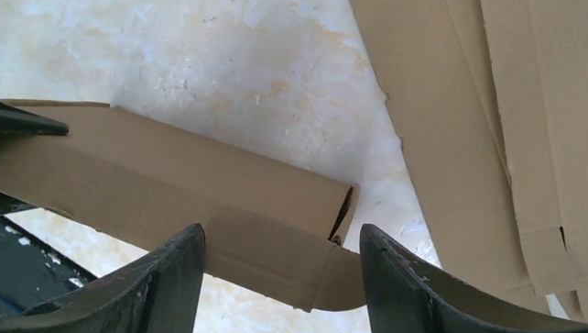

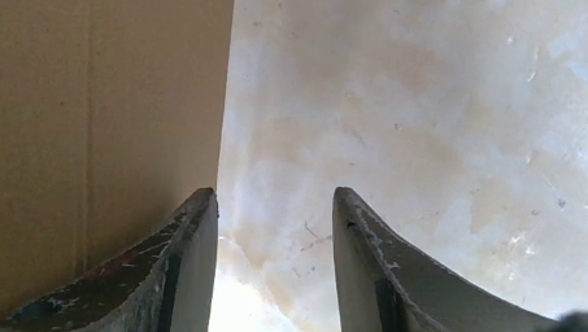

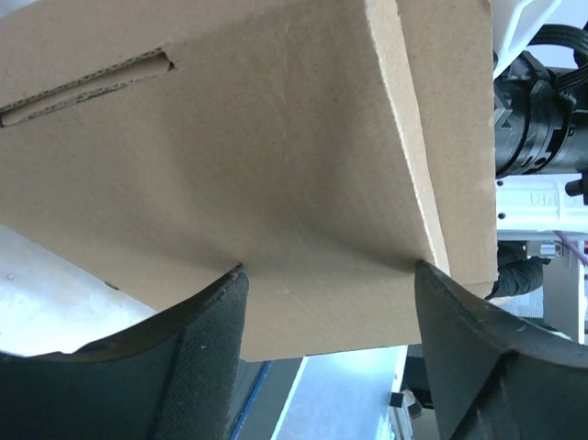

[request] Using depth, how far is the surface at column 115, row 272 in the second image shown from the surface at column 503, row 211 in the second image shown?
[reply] 5.5 in
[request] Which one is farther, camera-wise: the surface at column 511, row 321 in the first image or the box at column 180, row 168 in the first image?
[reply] the box at column 180, row 168 in the first image
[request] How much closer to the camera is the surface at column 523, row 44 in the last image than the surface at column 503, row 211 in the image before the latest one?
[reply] 2.3 in
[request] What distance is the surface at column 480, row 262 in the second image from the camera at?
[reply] 7.8 in
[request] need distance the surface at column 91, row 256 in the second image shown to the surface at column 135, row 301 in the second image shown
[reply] 2.3 in
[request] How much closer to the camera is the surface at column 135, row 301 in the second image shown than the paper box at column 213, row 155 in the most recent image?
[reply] 1.2 in
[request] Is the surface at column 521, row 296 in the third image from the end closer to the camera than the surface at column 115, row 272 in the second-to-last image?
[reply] no
